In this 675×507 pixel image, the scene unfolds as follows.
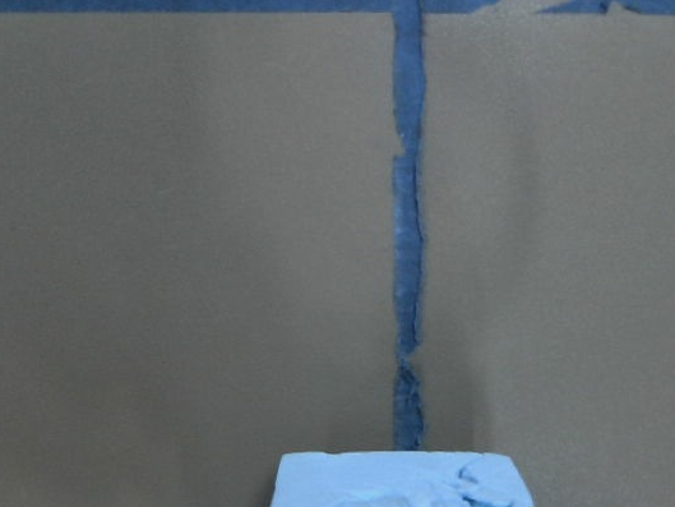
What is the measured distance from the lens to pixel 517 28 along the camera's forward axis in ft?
0.577

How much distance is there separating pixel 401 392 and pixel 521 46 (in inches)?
4.25

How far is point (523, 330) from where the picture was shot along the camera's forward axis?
172mm

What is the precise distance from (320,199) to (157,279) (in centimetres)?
5.3

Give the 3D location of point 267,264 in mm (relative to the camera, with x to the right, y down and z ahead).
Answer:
(-20, 3, 173)

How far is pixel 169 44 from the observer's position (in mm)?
176

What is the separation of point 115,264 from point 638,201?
15.5 cm

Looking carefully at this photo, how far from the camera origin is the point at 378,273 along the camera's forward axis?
0.173m

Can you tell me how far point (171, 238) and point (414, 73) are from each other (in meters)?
0.086

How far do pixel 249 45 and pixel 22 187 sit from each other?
3.06 inches

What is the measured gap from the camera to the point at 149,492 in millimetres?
171

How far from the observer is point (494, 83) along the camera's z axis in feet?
0.575

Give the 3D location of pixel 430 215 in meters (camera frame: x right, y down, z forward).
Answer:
(0.027, -0.011, 0.174)

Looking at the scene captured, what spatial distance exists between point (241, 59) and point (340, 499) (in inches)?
4.86

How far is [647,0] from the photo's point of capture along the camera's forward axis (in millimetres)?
176

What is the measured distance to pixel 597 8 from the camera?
0.577ft

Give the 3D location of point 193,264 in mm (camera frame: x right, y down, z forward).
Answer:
(-42, 3, 174)

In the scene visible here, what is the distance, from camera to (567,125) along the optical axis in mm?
175
